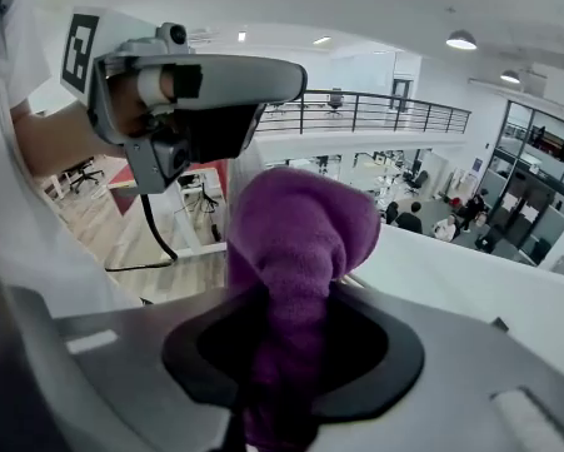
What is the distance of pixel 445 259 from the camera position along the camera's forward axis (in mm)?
1331

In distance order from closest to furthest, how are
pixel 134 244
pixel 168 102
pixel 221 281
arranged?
pixel 168 102 → pixel 221 281 → pixel 134 244

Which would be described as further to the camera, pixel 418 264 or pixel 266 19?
pixel 266 19

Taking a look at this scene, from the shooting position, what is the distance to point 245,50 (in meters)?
5.05

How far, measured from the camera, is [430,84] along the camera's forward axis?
3172 mm

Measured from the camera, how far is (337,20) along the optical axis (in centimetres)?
198.2

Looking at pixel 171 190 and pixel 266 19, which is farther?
pixel 266 19

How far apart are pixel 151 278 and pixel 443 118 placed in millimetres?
7184

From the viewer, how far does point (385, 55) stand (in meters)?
3.54

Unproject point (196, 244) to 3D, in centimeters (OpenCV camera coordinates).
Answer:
(-60.4, 14.6, 131.3)

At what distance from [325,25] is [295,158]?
101.85 inches

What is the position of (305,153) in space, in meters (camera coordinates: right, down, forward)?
(0.465, -1.433, 3.508)

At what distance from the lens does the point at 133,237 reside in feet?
5.09

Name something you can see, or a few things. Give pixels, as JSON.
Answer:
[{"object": "purple cloth", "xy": [302, 236]}]

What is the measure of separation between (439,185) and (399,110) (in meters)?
4.33

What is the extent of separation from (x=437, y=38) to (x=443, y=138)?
288.6 cm

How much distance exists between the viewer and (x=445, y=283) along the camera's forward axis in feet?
4.42

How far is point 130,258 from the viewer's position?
54.28 inches
